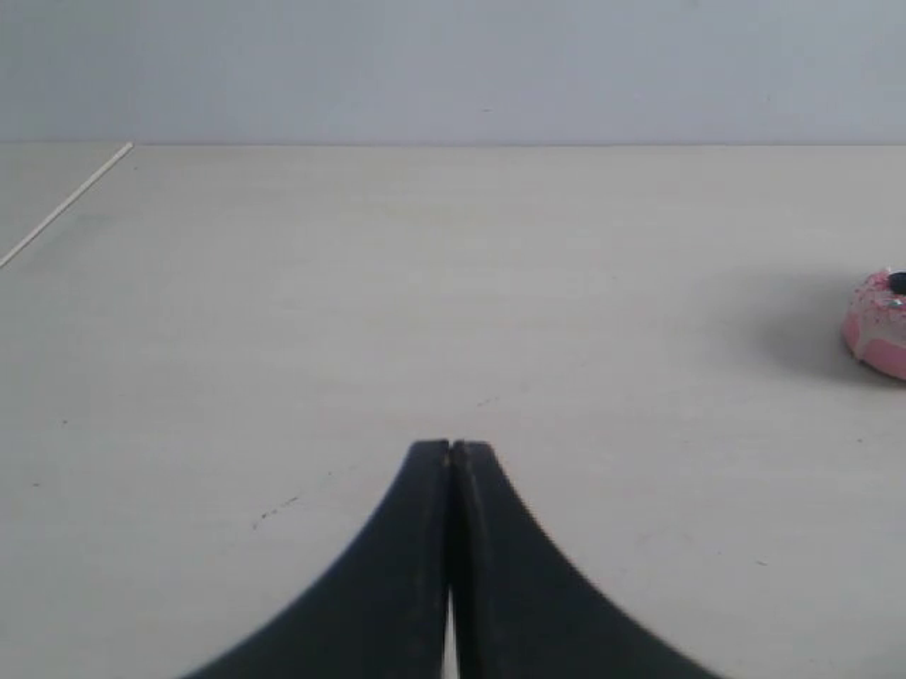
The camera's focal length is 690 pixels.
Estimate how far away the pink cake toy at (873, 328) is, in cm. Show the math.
Actual size ≈ 5.0 cm
Edges: (873, 275), (873, 368)
Apparent size = 368 - 275 = 93 px
Distance from the camera = focal length * actual size / apparent size = 690 * 5.0 / 93 = 37.1 cm
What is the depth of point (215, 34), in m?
0.63
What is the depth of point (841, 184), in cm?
56.5
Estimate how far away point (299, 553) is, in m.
0.30
